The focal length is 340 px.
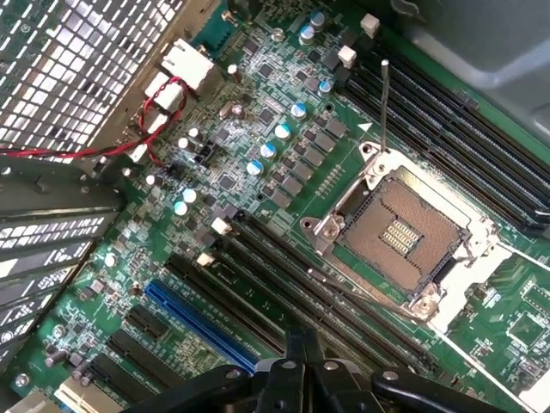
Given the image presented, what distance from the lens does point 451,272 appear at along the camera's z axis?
0.633ft

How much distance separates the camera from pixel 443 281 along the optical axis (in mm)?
194

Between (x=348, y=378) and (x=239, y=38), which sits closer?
(x=348, y=378)

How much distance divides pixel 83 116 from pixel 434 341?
0.745ft

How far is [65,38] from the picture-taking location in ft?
0.40

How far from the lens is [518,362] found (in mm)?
199

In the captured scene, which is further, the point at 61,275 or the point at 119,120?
the point at 61,275

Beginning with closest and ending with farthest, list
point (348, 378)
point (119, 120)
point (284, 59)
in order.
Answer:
point (348, 378), point (119, 120), point (284, 59)

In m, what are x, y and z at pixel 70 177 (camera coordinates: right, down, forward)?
(-0.109, -0.017, 0.178)

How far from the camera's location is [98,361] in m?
0.21

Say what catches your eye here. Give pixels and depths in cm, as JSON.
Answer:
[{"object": "CPU socket", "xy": [404, 233], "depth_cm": 20.0}]

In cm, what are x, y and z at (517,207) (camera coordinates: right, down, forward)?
(14.2, -0.2, 19.5)

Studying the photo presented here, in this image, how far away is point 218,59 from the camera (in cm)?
20.3

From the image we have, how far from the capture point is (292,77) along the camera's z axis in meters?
0.20

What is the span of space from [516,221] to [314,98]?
5.38 inches

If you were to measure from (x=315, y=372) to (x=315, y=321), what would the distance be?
9.9cm

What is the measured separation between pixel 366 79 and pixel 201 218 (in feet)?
0.42

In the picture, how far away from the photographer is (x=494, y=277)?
0.20 meters
